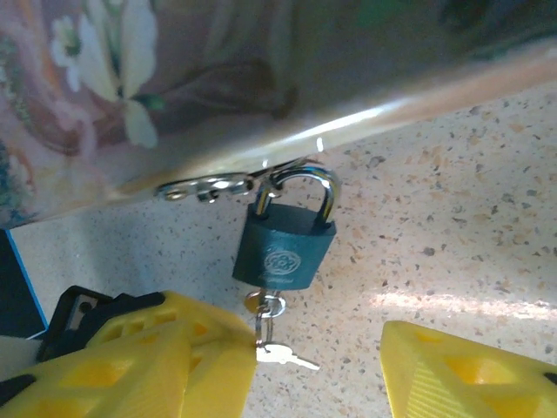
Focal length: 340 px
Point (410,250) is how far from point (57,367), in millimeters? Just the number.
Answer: 109
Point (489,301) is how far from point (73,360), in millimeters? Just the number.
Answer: 120
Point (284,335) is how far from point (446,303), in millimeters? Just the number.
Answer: 88
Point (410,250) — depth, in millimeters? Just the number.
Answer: 124
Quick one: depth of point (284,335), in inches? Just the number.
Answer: 7.1
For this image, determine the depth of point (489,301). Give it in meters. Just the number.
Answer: 0.112
